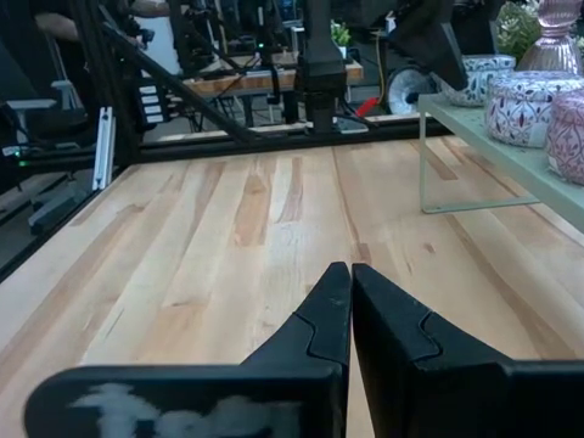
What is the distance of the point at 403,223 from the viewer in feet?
1.48

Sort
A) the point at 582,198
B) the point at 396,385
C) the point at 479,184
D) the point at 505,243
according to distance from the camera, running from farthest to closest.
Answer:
the point at 479,184
the point at 505,243
the point at 582,198
the point at 396,385

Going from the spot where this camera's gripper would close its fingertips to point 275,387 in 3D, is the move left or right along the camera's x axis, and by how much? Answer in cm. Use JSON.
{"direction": "left", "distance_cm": 1.9}

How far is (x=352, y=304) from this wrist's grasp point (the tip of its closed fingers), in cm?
2.4

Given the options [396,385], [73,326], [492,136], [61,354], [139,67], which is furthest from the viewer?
[139,67]

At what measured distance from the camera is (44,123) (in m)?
2.32

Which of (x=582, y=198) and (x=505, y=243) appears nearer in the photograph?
(x=582, y=198)

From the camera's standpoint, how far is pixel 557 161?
0.640 ft

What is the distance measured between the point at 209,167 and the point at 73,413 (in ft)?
2.21

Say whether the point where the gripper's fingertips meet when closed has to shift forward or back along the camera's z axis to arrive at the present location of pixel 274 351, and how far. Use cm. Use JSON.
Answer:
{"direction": "back", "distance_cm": 4.6}

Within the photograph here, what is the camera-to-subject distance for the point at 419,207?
0.48 m

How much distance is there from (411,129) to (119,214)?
1.670ft

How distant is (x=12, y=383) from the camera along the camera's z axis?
0.30 metres

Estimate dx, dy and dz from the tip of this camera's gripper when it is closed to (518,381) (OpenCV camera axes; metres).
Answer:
(0.003, -0.003, -0.074)

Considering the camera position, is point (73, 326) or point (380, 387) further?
point (73, 326)

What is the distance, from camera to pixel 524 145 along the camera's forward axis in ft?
0.80

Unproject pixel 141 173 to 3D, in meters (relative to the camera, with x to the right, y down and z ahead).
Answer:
(-0.257, -0.079, 0.699)

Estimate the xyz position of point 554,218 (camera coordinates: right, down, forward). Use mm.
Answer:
(298, -1, 427)

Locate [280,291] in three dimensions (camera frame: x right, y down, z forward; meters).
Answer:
(-0.010, 0.067, 0.367)

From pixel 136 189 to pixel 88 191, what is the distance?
8.8cm

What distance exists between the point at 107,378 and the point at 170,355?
0.30m

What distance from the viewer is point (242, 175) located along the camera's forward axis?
0.64 meters

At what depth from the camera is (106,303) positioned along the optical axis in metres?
0.38

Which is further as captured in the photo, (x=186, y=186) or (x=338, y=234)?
(x=186, y=186)

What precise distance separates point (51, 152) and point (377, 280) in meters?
0.85

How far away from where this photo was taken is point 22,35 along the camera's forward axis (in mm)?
2752

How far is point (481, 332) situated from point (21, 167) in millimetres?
832
